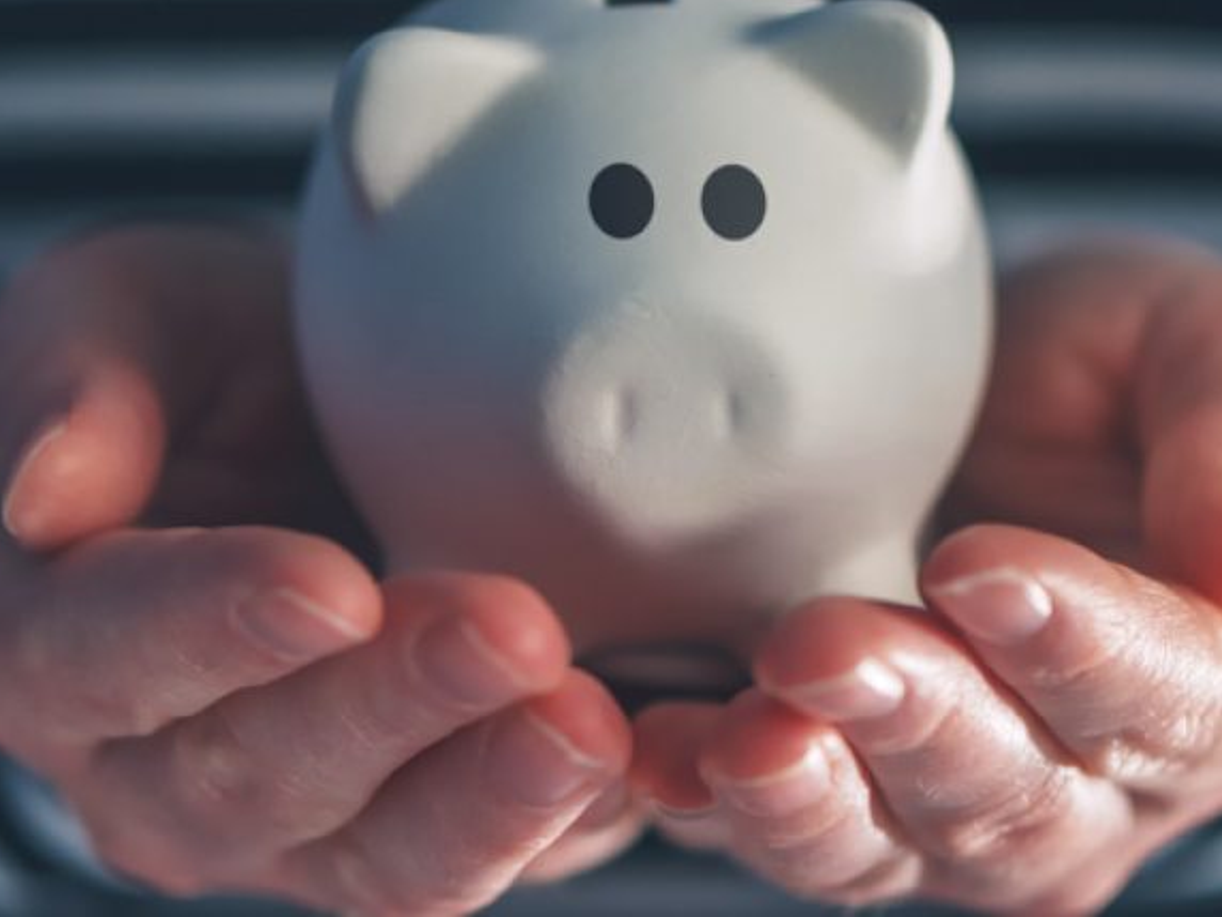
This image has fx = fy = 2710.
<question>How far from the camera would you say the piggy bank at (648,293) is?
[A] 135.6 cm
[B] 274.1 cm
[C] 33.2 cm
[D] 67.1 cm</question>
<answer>C</answer>
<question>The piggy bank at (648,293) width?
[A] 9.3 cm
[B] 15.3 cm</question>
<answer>A</answer>
